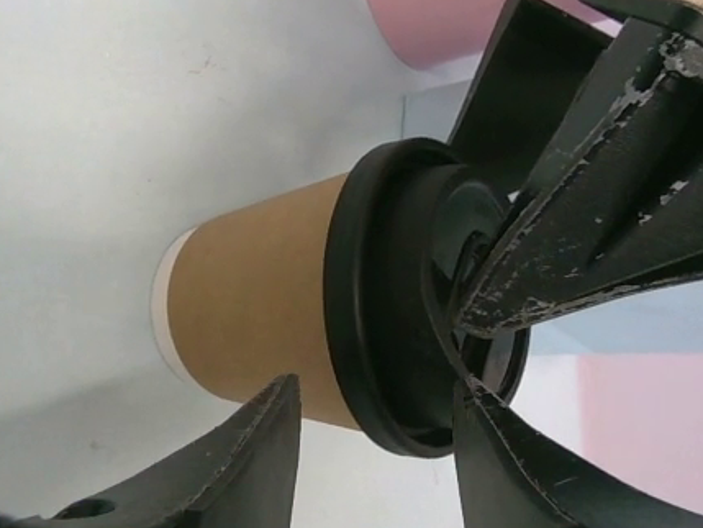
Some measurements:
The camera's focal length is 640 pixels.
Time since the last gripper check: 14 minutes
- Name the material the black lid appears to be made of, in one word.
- Plastic
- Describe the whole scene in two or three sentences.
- A brown takeaway coffee cup with a black lid lies on its side on a whitish surface. Worn black gripper parts reach in from the right and the bottom of the view. Part of a pink object shows at the top, and there are pale blue and pink areas on the right.
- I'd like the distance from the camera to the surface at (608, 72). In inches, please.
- 5.2 inches
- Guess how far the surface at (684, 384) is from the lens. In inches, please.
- 23.2 inches
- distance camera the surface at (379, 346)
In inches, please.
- 5.9 inches
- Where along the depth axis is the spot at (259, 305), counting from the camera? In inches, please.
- 6.7 inches
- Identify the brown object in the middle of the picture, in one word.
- Cup
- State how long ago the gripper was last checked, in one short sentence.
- The gripper was last checked 14 minutes ago.
